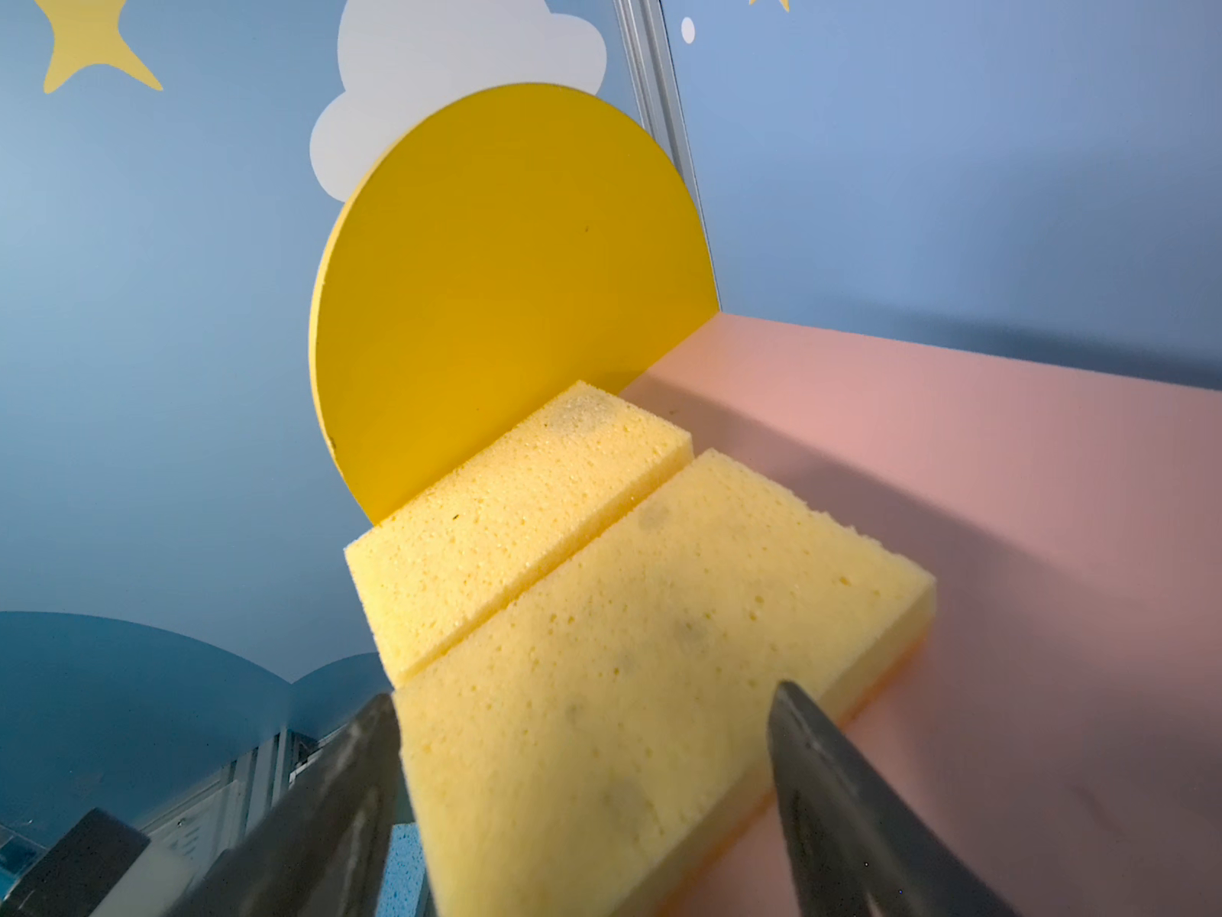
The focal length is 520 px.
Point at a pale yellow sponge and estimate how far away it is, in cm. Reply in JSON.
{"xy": [586, 746], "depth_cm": 10.8}
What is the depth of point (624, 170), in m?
0.218
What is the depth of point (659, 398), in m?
0.236
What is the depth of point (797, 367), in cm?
21.9
